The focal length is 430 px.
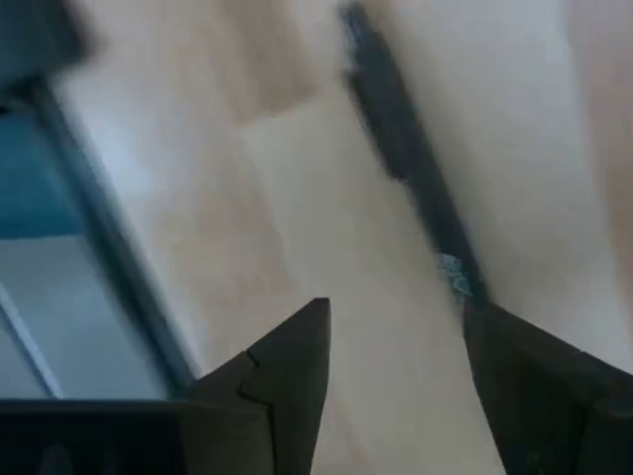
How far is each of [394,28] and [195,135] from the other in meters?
0.06

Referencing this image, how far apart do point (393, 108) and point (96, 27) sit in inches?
3.55

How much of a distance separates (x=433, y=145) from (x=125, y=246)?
0.353 feet

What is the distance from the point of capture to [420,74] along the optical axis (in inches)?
4.06

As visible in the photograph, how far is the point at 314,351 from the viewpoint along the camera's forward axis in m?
0.08

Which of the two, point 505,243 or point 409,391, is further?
point 409,391

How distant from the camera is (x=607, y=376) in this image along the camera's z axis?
2.39 inches

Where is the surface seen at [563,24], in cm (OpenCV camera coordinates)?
(5.5, -4.7, 9.0)

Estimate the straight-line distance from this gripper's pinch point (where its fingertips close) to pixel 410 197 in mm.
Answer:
31

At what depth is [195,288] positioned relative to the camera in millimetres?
148

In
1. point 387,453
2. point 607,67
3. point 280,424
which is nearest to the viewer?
point 280,424

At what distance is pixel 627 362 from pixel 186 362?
0.14 m

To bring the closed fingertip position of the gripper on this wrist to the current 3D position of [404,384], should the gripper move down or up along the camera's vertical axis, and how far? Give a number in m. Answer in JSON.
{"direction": "down", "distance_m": 0.027}

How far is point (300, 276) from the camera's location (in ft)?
0.44

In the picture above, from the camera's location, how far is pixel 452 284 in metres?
0.12

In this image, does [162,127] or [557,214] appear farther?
[162,127]

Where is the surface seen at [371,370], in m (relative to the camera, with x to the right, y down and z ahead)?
(0.018, 0.042, 0.135)

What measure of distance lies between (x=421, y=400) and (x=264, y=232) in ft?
0.24

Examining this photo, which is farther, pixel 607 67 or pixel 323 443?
pixel 323 443

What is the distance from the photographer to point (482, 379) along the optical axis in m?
0.09

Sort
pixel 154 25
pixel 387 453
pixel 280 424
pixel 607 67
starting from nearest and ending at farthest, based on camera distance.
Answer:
1. pixel 280 424
2. pixel 607 67
3. pixel 154 25
4. pixel 387 453

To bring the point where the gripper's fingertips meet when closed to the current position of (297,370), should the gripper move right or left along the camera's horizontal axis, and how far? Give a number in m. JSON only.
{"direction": "left", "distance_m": 0.024}

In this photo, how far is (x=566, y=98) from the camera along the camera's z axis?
94 millimetres

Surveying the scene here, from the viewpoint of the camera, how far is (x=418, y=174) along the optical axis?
0.350ft

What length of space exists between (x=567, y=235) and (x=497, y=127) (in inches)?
1.29

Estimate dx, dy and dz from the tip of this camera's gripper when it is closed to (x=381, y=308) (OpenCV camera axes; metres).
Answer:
(-0.001, 0.002, 0.019)

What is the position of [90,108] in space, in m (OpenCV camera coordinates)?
(-0.070, -0.040, 0.139)
